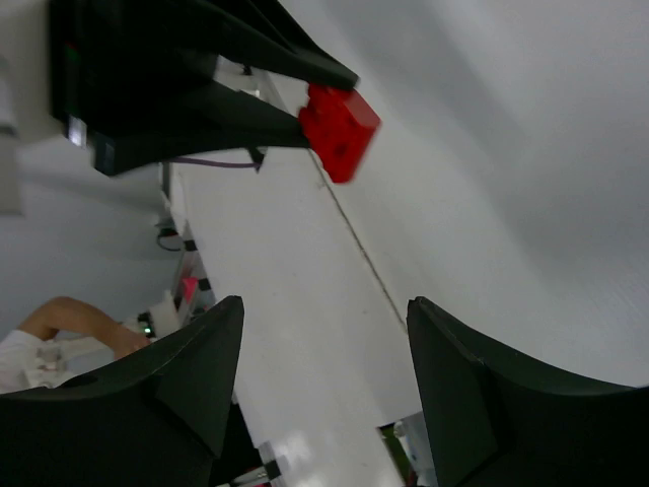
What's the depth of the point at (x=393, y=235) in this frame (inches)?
about 16.5 in

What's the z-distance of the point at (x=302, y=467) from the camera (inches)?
about 26.9 in

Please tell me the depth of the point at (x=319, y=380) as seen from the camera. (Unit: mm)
about 586 mm

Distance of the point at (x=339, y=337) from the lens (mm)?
about 524 mm

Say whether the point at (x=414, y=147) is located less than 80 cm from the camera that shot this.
yep

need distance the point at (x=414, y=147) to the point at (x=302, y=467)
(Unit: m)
about 0.576 m

